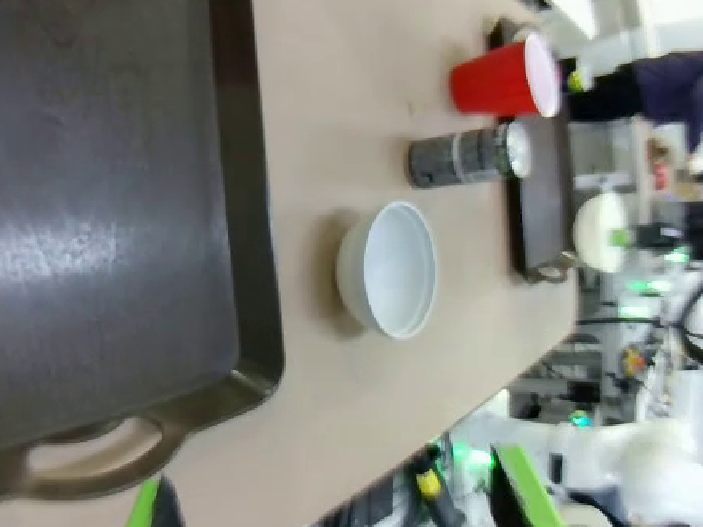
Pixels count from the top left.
Operator: Is it more than 20 centimetres from the camera to point column 283, row 232?
Robot: Yep.
Operator: Is it more than 110 centimetres from the camera to point column 498, row 270?
Robot: Nope.
Operator: Is it more than 100 centimetres from the camera to point column 358, row 442?
Robot: Nope.
Operator: Is it more than 20 centimetres from the camera to point column 280, row 333?
Robot: Yep.
